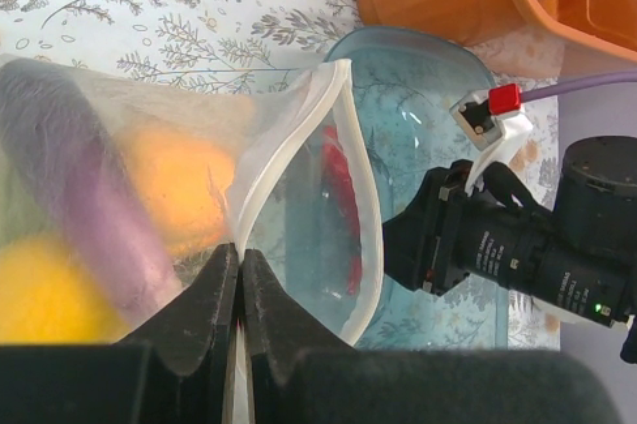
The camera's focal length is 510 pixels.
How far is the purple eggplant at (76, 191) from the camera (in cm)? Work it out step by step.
Real size ~ 4.2 cm
Edge pixels: (44, 211), (121, 164)
Apparent size = sqrt((121 - 44)**2 + (211 - 164)**2) = 90 px
Depth = focal length * real size / apparent size = 510 * 4.2 / 90 = 23.8 cm
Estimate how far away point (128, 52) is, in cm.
38.0
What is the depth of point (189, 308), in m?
0.096
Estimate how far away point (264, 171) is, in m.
0.152
